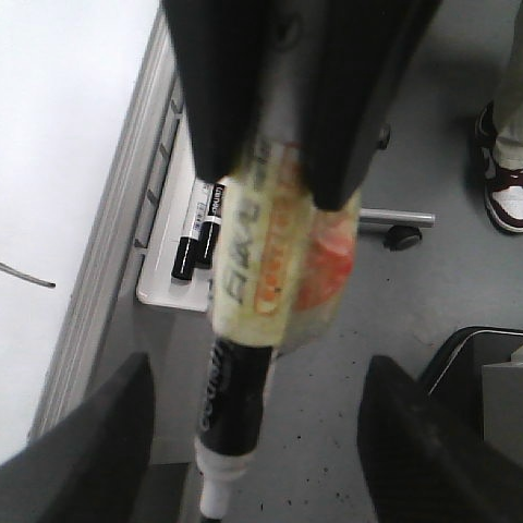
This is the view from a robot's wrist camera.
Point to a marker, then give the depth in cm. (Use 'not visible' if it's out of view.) (236, 404), 11.1 cm
